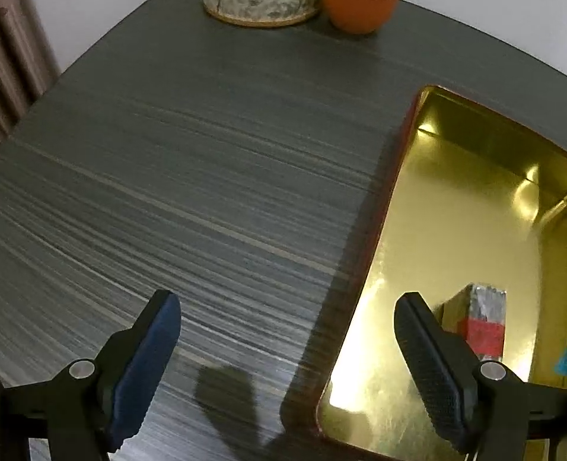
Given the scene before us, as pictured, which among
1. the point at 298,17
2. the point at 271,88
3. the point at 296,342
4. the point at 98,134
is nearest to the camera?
the point at 296,342

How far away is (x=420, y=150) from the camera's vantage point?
0.859 feet

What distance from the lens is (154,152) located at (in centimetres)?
24.8

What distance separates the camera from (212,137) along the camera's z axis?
10.13 inches

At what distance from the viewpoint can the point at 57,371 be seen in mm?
173

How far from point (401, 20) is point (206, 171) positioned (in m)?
0.304

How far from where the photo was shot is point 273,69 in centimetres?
29.8

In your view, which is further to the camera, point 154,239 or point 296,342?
point 154,239

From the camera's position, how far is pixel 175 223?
224 mm

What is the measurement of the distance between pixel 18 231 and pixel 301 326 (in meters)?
0.202

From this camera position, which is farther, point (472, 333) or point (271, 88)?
point (271, 88)

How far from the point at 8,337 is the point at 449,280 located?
28.4 cm

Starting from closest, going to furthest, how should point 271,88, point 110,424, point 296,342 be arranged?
1. point 110,424
2. point 296,342
3. point 271,88

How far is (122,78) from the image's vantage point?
0.928ft

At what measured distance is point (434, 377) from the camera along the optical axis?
0.083 metres

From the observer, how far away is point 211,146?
9.98 inches

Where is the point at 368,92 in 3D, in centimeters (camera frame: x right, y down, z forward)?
(7.3, -11.8, 29.3)

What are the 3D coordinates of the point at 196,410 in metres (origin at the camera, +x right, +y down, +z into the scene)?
(-0.046, 0.097, 0.175)

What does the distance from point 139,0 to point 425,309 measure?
26.14 inches

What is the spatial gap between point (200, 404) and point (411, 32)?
405 millimetres

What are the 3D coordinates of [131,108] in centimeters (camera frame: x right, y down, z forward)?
(-12.3, -9.6, 26.6)

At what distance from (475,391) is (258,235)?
16.9 centimetres
